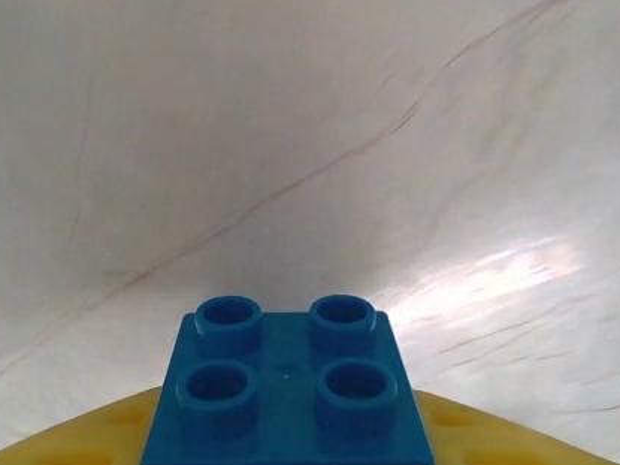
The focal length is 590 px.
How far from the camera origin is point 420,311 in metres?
0.123

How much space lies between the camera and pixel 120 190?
0.108m

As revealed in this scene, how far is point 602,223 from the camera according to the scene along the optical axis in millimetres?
122

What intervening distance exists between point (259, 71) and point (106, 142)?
0.101ft

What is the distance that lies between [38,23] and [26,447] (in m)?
0.069

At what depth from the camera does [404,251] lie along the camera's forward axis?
0.119 metres

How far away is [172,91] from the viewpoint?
10.4 cm

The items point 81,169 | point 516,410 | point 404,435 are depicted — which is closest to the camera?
point 404,435

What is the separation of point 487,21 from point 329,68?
1.18 inches

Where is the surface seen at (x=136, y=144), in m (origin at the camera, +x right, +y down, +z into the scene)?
(-0.032, -0.016, 0.106)

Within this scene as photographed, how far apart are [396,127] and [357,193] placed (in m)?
0.014

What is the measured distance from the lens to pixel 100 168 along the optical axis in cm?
10.6

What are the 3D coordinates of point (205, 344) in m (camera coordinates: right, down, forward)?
(-0.014, 0.015, 0.078)

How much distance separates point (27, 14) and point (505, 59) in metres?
0.086

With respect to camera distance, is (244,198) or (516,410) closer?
(244,198)

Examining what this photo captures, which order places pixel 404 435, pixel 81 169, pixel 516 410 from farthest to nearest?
pixel 516 410 → pixel 81 169 → pixel 404 435

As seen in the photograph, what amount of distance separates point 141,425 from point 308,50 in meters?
0.068

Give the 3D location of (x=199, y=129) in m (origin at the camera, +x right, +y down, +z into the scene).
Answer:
(-0.020, -0.019, 0.106)

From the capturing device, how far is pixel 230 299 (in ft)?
0.280

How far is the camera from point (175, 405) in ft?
0.235

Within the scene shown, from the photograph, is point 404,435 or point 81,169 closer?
point 404,435

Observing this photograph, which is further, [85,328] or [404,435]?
[85,328]

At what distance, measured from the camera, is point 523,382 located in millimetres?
132
